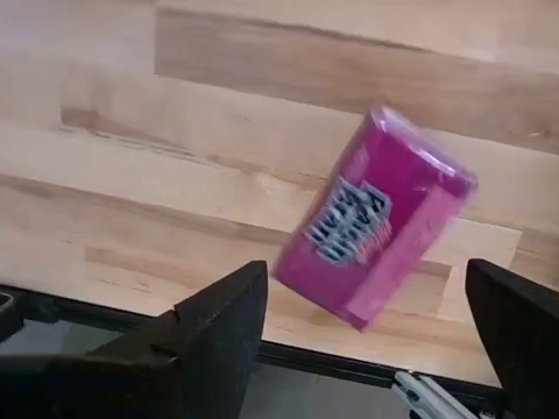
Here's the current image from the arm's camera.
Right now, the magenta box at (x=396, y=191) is 3.1 centimeters from the gripper tips.
